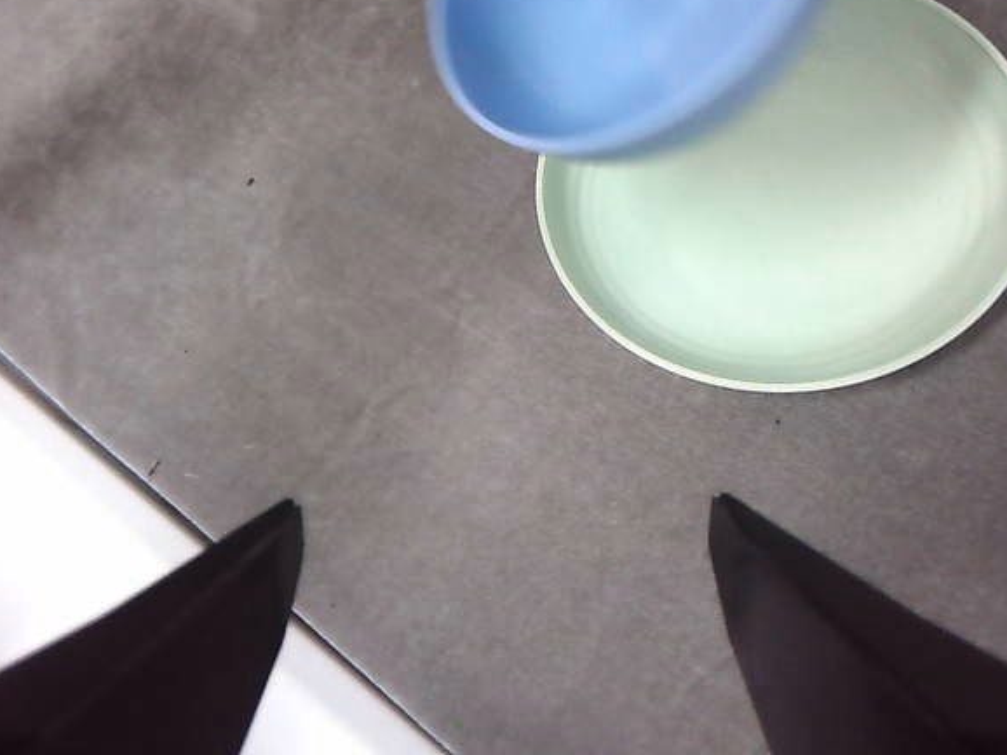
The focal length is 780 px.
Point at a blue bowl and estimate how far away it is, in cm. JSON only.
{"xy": [589, 35], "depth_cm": 31.0}
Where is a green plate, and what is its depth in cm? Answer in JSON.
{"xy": [798, 250], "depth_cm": 34.0}
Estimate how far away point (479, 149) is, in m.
0.398
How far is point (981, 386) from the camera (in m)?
0.304
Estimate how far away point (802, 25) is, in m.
0.247
